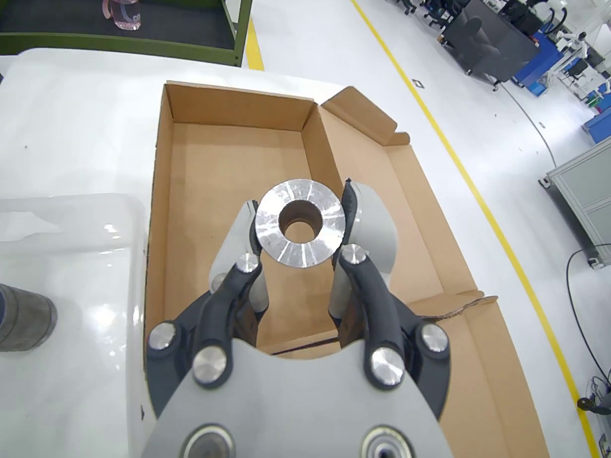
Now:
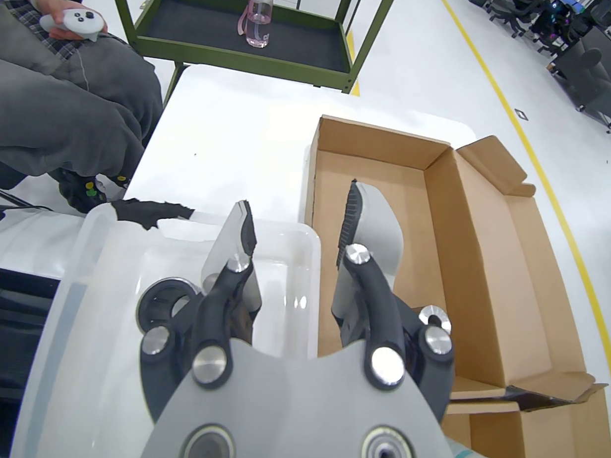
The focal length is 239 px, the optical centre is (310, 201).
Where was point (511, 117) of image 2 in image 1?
[409, 87]
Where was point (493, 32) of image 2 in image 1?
[388, 10]
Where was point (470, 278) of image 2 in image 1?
hidden
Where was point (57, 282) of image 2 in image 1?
out of view
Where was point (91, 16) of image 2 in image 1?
out of view
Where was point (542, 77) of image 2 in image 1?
[434, 48]
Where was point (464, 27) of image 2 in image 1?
[362, 6]
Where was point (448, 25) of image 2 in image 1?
[346, 5]
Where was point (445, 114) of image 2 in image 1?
hidden
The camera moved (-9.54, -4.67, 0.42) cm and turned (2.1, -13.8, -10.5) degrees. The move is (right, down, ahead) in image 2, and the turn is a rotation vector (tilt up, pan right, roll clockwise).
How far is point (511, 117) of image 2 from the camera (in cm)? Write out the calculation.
Match in image 1: (409, 87)
Lens distortion: too large to triangulate
Depth by eye ≈ 177.3 cm
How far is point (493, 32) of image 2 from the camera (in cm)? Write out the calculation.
Match in image 1: (388, 10)
Lens distortion: too large to triangulate
Depth by eye ≈ 263.7 cm
